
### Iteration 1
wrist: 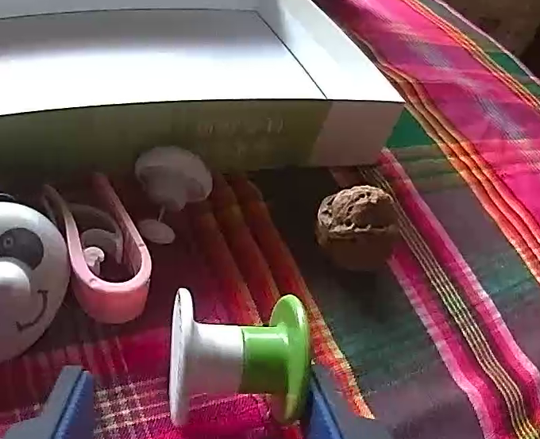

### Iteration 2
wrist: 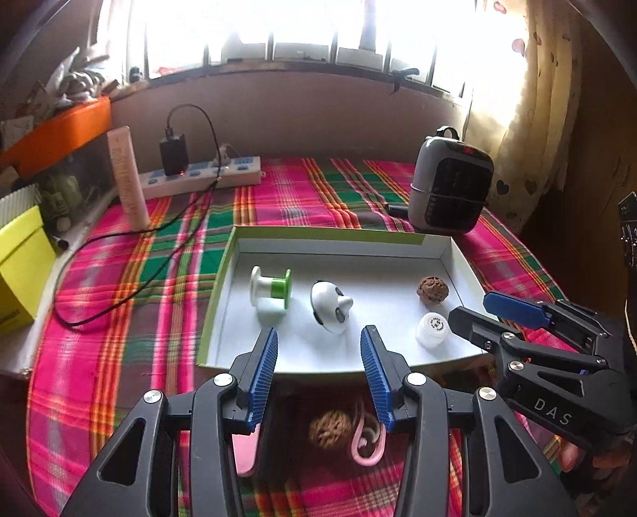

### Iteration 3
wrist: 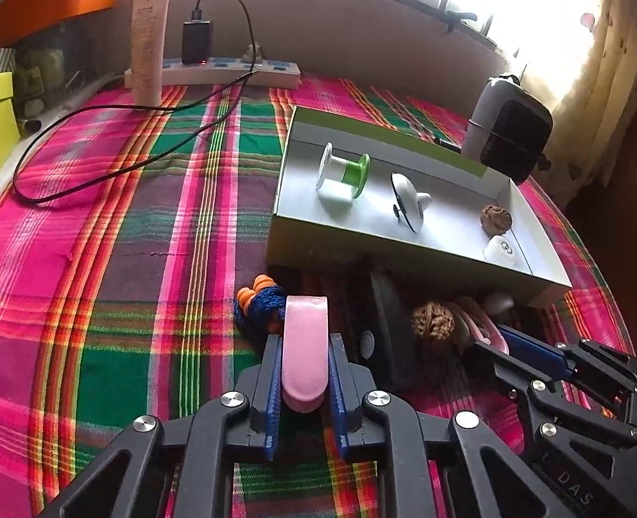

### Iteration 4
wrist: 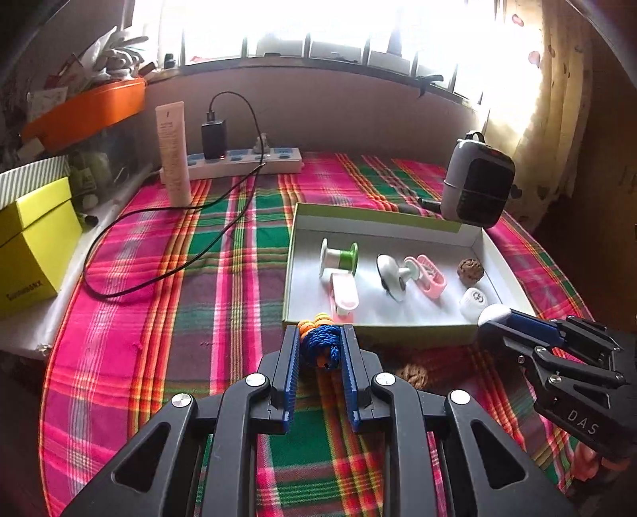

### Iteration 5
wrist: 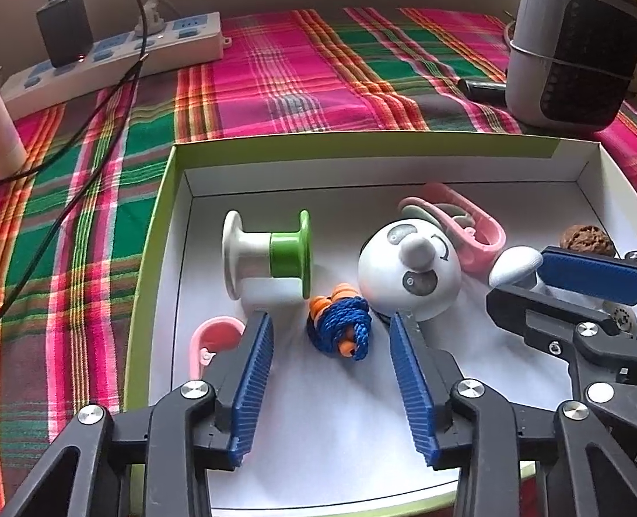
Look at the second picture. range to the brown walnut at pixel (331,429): 12 centimeters
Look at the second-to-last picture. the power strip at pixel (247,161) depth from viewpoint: 37 centimeters
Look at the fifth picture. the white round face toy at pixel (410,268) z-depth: 13 centimeters
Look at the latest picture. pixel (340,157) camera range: 16 centimeters
